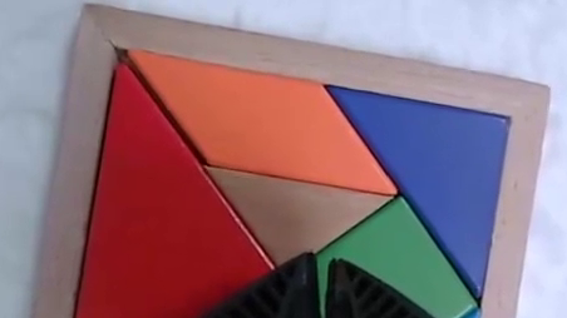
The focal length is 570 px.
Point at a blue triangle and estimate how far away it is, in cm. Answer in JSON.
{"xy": [438, 150], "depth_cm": 14.4}
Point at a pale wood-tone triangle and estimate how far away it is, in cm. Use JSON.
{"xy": [295, 217], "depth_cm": 14.3}
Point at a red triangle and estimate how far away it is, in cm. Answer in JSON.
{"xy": [169, 251], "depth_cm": 14.3}
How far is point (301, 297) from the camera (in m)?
0.119
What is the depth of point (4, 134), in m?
0.150
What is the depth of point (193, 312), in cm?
14.3
